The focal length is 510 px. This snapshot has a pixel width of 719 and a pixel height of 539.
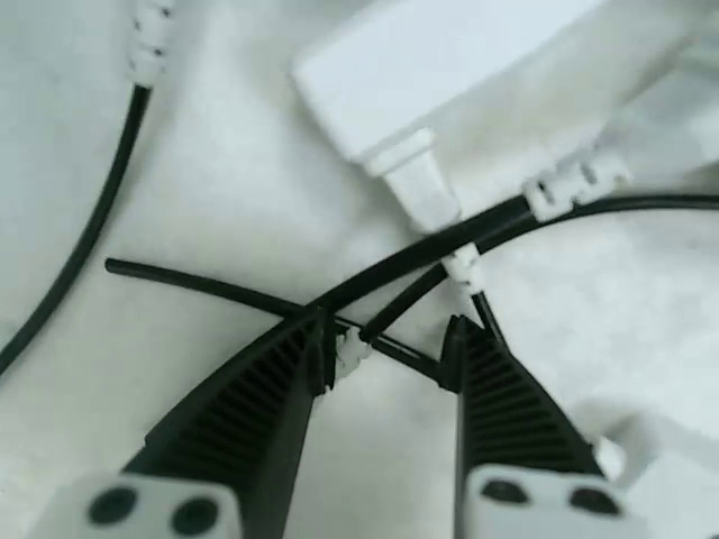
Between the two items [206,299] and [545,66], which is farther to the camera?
[206,299]

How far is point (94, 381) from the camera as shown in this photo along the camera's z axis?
15.9 cm

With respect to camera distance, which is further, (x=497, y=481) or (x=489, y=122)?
(x=489, y=122)

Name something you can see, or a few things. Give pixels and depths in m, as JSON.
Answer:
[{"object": "table", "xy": [91, 448], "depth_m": 0.170}, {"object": "white plug", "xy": [449, 69], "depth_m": 0.081}]

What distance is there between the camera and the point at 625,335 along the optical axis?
0.405 ft

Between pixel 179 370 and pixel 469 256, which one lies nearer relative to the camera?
pixel 469 256

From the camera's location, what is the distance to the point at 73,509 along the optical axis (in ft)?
0.232

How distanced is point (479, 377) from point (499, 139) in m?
0.052

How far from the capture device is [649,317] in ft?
0.396

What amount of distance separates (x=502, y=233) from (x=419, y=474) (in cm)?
7.9

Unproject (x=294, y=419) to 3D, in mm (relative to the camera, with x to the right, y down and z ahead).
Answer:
(-12, 33, 108)

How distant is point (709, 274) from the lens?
0.375ft

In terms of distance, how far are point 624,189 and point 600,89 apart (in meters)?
0.023

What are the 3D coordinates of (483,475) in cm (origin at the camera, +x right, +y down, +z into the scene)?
(2.0, 3.3, 7.8)

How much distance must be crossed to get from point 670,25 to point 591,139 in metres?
0.025

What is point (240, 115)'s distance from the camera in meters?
0.119

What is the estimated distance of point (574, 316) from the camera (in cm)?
12.4

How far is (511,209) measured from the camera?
0.103 metres
